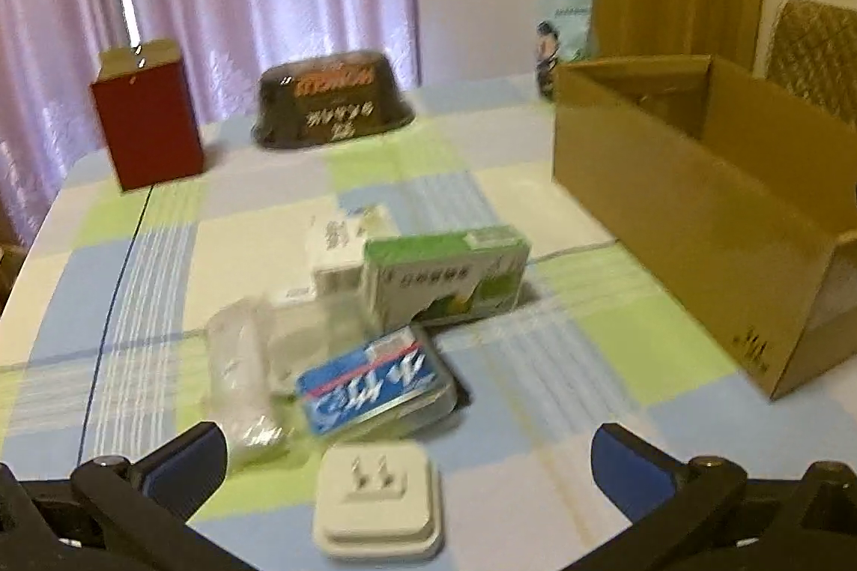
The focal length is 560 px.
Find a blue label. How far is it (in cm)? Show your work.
Position in the image: (358, 383)
Edges: (305, 409), (426, 354)
Size in pixels = sqrt((426 - 305)^2 + (409 - 354)^2) = 133 px
Real size ≈ 7.6 cm
Distance = focal length * real size / size in pixels = 560 * 7.6 / 133 = 32.0 cm
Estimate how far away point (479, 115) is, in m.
0.712
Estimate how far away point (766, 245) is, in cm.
29.5
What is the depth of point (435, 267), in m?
0.363
